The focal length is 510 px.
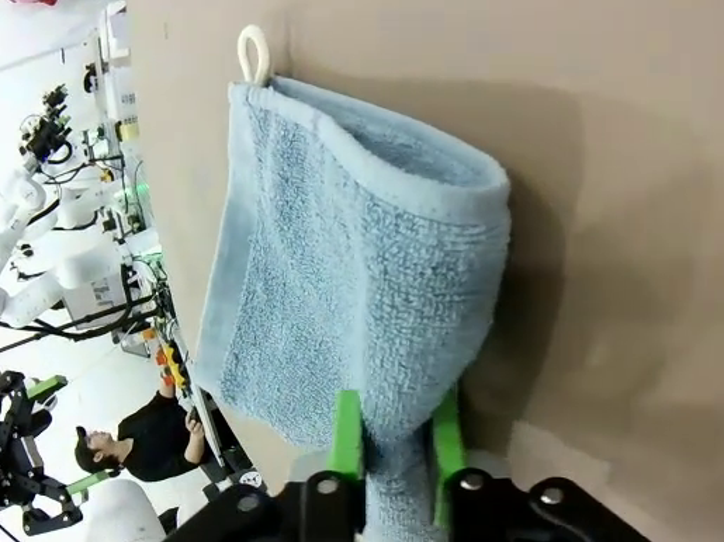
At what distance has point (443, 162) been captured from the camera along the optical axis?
0.428ft

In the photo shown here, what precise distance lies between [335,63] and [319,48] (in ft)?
0.046

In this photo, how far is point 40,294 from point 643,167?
1874mm

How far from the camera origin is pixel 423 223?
10.8 centimetres

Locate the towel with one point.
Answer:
[347, 250]

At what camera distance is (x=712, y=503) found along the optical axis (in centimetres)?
9.1

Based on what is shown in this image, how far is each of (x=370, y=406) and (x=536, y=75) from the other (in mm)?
93

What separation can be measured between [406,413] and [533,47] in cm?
9.5

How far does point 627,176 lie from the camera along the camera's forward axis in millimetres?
96

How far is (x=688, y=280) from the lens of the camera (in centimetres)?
8.9

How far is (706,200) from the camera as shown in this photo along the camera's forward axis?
8.1 cm

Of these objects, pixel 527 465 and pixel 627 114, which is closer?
pixel 627 114

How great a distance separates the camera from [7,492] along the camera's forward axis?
1.189 ft

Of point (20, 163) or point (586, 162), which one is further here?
point (20, 163)

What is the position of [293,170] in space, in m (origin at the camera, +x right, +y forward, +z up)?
(-0.024, 0.177, 0.036)

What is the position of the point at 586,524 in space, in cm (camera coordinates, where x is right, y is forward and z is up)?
(4.3, 8.2, -4.8)

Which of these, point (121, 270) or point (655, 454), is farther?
point (121, 270)

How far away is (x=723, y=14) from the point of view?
2.59 inches
